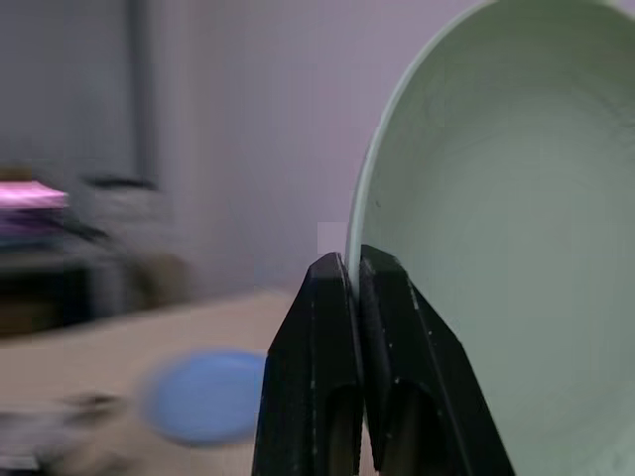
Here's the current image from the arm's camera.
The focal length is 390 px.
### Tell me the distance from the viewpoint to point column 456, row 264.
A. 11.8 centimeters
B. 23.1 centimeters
A. 11.8 centimeters

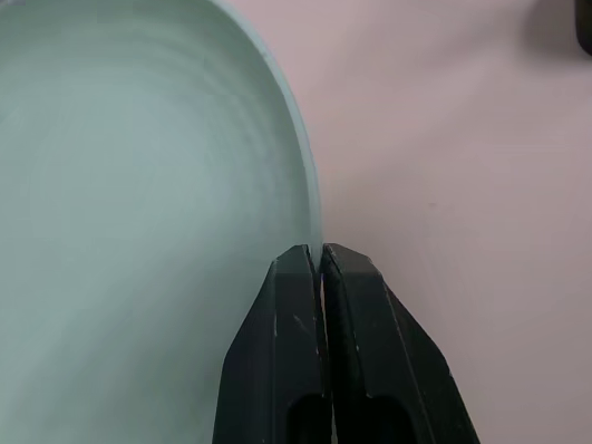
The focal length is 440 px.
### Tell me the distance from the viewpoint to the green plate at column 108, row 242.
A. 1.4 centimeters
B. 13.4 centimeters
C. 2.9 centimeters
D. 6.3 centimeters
B. 13.4 centimeters

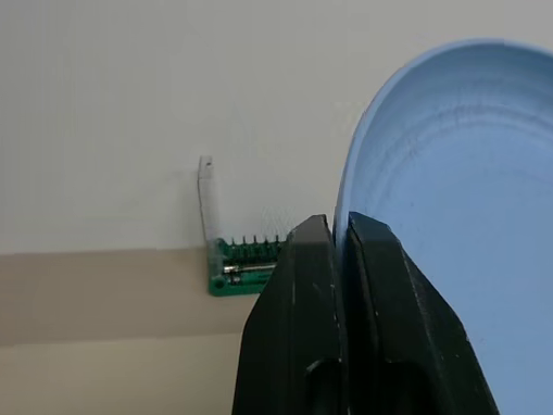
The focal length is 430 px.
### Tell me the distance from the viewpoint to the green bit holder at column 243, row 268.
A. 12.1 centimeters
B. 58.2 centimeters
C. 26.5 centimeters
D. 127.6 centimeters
B. 58.2 centimeters

